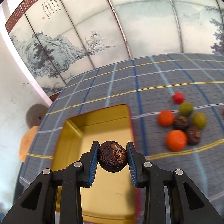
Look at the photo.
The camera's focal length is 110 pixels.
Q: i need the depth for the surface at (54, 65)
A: Estimated at 115.3 centimetres.
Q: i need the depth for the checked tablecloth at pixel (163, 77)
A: Estimated at 34.4 centimetres.
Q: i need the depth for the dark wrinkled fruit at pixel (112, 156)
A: Estimated at 9.4 centimetres.
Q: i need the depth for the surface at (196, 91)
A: Estimated at 24.7 centimetres.
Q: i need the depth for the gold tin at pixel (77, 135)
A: Estimated at 29.1 centimetres.
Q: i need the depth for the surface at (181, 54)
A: Estimated at 45.0 centimetres.
